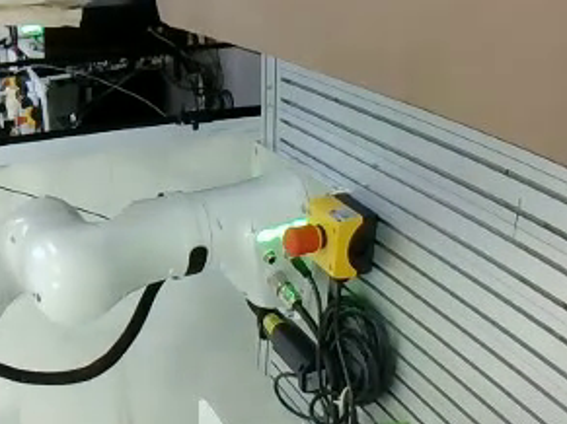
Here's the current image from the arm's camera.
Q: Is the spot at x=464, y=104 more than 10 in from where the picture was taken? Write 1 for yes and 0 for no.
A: 1
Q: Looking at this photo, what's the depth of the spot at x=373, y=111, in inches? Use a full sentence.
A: Along the camera's viewing axis, the spot at x=373, y=111 is 32.1 in out.
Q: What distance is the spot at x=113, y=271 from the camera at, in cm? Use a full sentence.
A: The distance between the lens and the spot at x=113, y=271 is 84.3 cm.
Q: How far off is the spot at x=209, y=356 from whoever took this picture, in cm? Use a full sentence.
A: The spot at x=209, y=356 has a depth from the camera of 145.2 cm.
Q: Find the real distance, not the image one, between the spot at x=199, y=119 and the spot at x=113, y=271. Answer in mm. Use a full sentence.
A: The distance from the spot at x=199, y=119 to the spot at x=113, y=271 is 514 mm.
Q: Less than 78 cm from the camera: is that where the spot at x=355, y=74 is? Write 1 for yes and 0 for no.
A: 1
